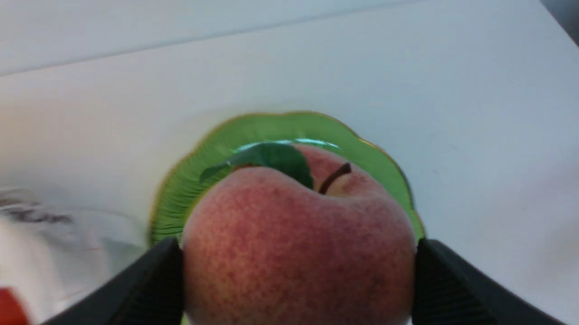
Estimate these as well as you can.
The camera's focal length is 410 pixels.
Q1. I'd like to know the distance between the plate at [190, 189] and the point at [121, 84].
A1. Approximately 14.8 cm

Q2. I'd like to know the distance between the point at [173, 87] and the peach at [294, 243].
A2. Approximately 38.1 cm

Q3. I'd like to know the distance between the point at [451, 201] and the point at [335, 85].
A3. Approximately 19.7 cm

